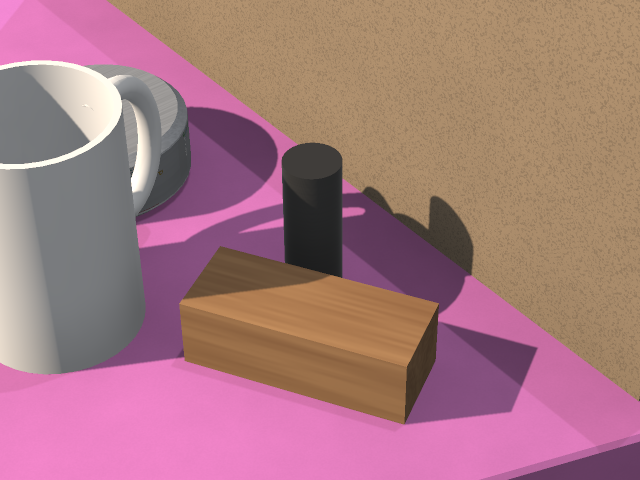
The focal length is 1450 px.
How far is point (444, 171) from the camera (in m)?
0.603
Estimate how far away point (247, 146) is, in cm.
69.2
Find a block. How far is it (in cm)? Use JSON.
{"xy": [310, 333], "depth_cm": 54.8}
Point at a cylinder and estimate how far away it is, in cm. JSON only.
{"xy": [313, 207], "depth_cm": 57.8}
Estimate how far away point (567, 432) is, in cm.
55.0
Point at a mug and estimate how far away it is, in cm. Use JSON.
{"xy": [71, 214], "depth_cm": 52.9}
